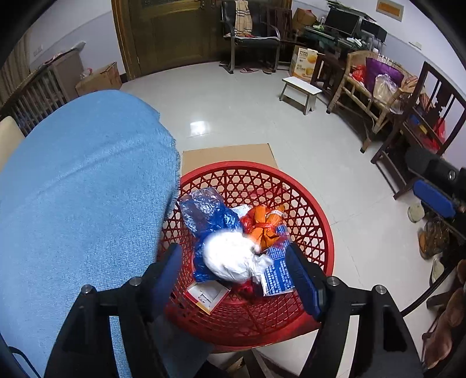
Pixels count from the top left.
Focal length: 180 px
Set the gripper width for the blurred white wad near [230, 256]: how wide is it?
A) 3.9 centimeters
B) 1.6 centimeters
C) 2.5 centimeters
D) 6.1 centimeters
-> D) 6.1 centimeters
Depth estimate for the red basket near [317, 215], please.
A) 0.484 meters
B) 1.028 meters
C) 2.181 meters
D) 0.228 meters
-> D) 0.228 meters
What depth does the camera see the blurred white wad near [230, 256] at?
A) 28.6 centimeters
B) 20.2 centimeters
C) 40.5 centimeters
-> B) 20.2 centimeters
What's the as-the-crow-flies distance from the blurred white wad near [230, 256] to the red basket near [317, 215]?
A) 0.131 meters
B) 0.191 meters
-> A) 0.131 meters
